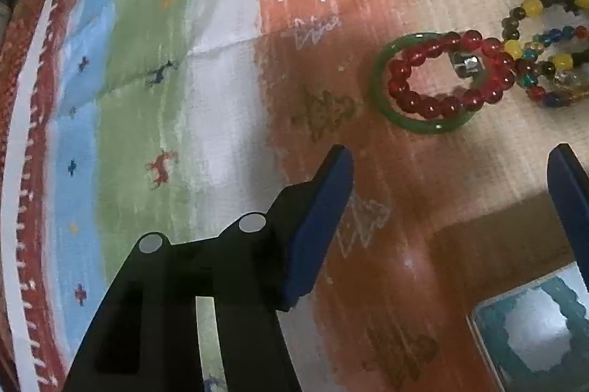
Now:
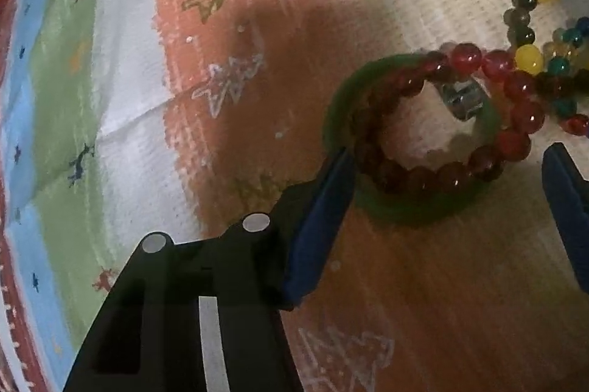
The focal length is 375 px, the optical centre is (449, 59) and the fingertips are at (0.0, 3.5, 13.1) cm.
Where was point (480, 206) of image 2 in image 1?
[464, 129]
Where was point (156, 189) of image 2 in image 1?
[237, 93]
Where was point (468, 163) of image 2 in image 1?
[461, 99]
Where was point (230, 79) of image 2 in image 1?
[312, 28]
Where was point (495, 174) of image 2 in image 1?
[477, 108]
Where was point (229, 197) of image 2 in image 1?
[298, 101]
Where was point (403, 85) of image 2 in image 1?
[428, 50]
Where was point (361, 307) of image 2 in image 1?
[373, 182]
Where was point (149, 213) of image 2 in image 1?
[227, 107]
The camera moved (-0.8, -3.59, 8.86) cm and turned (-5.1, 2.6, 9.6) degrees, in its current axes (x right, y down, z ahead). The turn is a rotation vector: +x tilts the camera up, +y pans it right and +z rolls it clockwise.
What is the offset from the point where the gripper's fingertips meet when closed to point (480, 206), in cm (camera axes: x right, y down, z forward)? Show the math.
In image 1: (464, 129)
Lens distortion: small
With the camera's turn undone = (464, 129) rotated by (5.1, -2.6, -9.6) degrees = (456, 93)
Shift in y = 93 − 206 = -113 px
Pixels from centre = 93 − 59 = 34 px
Depth = (focal length × move down − pixels from centre × move ahead) / shift = (375 × (-3.59) − 34 × 8.86) / (-113) = (-1346.25 − 301.24) / (-113) = -1647.49 / (-113) = 14.6 cm
Right of the camera ≈ 1.3 cm
Down from the camera ≈ 6.0 cm
From the fingertips = (right, down, depth) − fingertips = (1.3, 6.0, 14.6) − (0.0, 3.5, 13.1) = (1.3, 2.5, 1.5) cm
Would the fingertips close on that exact spot? no
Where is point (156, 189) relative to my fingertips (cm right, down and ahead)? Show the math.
In image 1: (237, 93)
Lens distortion: too large to triangulate
Estimated depth ≈ 13.5 cm
Right of the camera ≈ -14.6 cm
Down from the camera ≈ 6.5 cm
From the fingertips = (right, down, depth) − fingertips = (-14.6, 6.5, 13.5) − (0.0, 3.5, 13.1) = (-14.6, 3.0, 0.4) cm
Would the fingertips close on that exact spot? no
